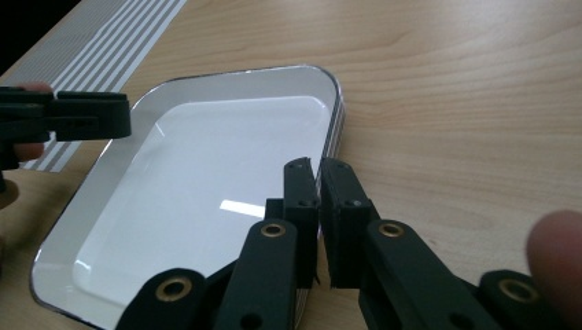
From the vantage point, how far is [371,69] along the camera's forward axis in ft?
0.64

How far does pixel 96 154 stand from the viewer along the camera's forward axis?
0.833 feet

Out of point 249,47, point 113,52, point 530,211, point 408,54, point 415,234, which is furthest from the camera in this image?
point 113,52

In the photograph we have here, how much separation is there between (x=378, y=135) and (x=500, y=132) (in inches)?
2.26

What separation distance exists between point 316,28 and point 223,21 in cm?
11.8

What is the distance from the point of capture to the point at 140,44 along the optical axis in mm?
349

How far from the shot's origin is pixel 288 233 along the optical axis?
6.8 cm

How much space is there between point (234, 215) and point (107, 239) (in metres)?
0.09

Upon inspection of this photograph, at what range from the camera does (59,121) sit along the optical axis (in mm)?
167

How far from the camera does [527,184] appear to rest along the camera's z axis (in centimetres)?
12.6

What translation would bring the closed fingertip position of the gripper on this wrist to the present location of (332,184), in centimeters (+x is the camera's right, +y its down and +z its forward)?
(0.3, -0.1, -2.9)

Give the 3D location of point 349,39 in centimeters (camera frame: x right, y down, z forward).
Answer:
(4.4, -9.3, 22.1)

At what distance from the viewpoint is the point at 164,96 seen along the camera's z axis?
0.764 feet

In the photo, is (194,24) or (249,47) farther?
(194,24)

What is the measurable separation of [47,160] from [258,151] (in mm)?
228

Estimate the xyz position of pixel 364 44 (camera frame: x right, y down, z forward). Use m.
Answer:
(0.053, -0.085, 0.212)

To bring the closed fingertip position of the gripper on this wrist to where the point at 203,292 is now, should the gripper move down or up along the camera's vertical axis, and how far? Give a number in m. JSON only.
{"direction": "down", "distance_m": 0.016}

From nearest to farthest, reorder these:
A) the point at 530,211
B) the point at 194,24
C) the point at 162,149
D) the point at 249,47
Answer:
1. the point at 530,211
2. the point at 162,149
3. the point at 249,47
4. the point at 194,24

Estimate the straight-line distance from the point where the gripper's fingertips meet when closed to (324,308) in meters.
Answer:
0.06

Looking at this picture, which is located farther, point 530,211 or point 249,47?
point 249,47

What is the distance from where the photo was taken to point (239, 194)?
6.71 inches

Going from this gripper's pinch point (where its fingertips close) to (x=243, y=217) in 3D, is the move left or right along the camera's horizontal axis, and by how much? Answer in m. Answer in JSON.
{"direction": "left", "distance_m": 0.034}

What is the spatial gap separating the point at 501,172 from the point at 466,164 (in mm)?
14

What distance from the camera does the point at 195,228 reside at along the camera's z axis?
0.554 ft

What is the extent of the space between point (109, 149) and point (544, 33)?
0.920 feet

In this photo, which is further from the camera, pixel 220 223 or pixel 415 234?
pixel 220 223

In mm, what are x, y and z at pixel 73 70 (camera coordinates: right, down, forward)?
(-276, -119, 377)
